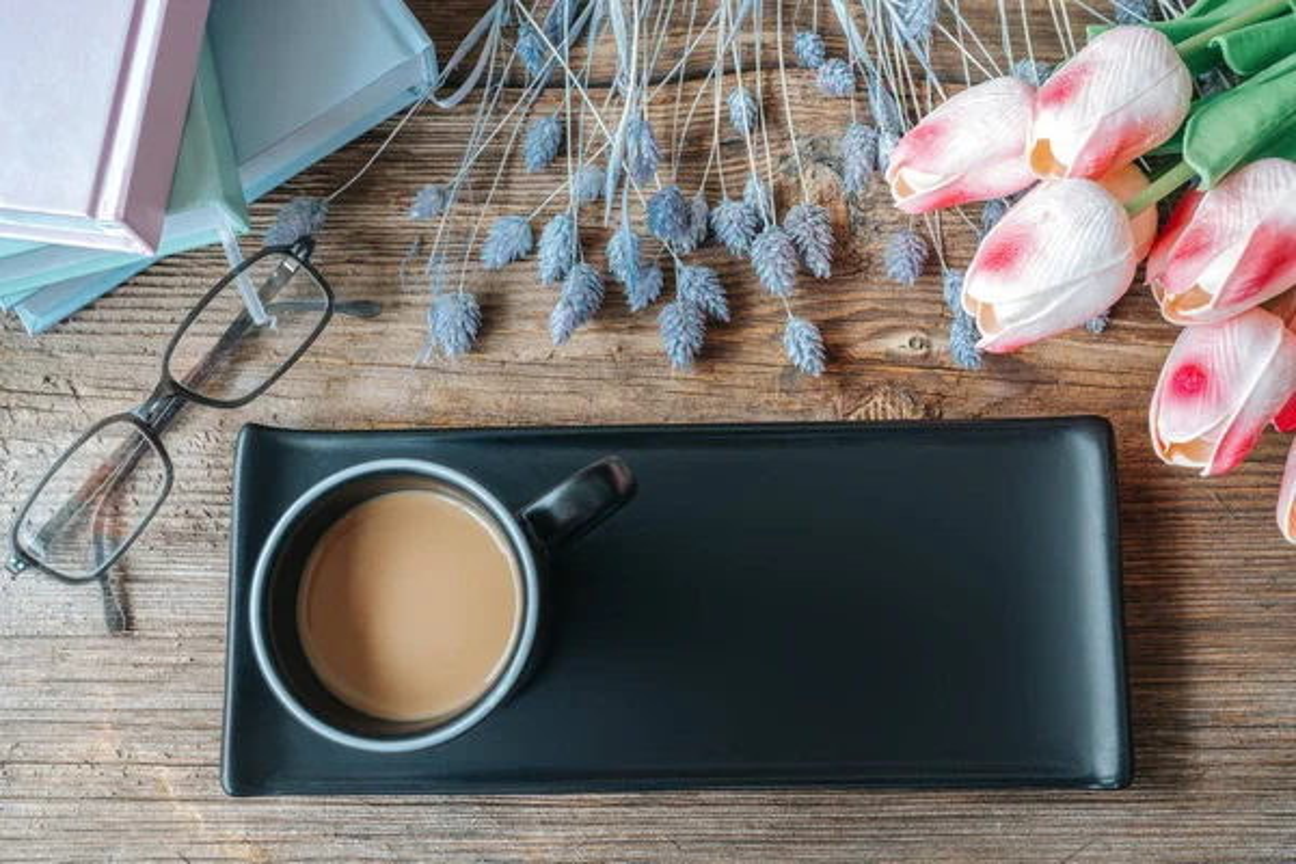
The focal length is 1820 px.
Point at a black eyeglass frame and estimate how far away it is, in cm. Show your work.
Position in the image: (165, 411)
Endpoints: (18, 571), (312, 243)
Size in pixels = sqrt((312 - 18)**2 + (571 - 243)**2) = 440 px
Actual size ~ 14.2 cm
Distance from the camera = focal length * actual size / size in pixels = 1820 * 14.2 / 440 = 58.7 cm
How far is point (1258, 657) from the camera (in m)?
0.578
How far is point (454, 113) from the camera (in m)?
0.603
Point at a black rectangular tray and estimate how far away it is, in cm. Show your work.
Position in the image: (759, 612)
Endpoints: (234, 638), (1115, 599)
Size in pixels = sqrt((1115 - 234)**2 + (638 - 599)**2) = 882 px
Actual size ~ 27.0 cm
Distance from the camera = focal length * actual size / size in pixels = 1820 * 27.0 / 882 = 55.7 cm
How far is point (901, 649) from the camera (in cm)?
55.7
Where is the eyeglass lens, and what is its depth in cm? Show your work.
Position in the image: (243, 342)
Endpoints: (186, 387), (312, 275)
Size in pixels = sqrt((312 - 186)**2 + (387 - 275)**2) = 169 px
Actual size ~ 5.5 cm
Distance from the camera = focal length * actual size / size in pixels = 1820 * 5.5 / 169 = 59.2 cm
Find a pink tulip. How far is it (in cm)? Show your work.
Position in the image: (1050, 264)
Endpoints: (979, 327), (1119, 204)
Size in pixels = sqrt((1119 - 979)**2 + (327 - 204)**2) = 186 px
Actual size ~ 5.1 cm
Distance from the camera = focal length * actual size / size in pixels = 1820 * 5.1 / 186 = 49.9 cm
